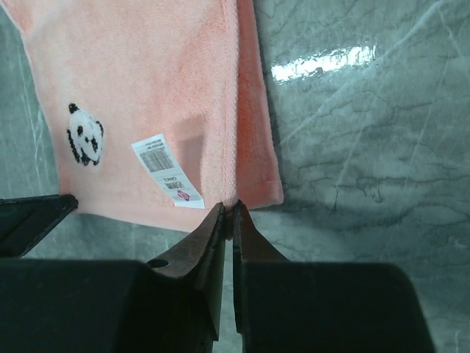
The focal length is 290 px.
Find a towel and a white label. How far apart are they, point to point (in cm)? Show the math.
Towel: pixel (128, 73), depth ≈ 19.2 cm
White label: pixel (152, 151), depth ≈ 17.6 cm
Gap across the image ≈ 5.8 cm
Depth gap = 19.2 - 17.6 = 1.6 cm
Total distance = √(gap across the image² + depth gap²) = √(5.8² + 1.6²) = 6.0 cm
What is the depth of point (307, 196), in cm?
14.4
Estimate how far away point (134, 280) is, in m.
0.033
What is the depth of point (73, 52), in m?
0.224
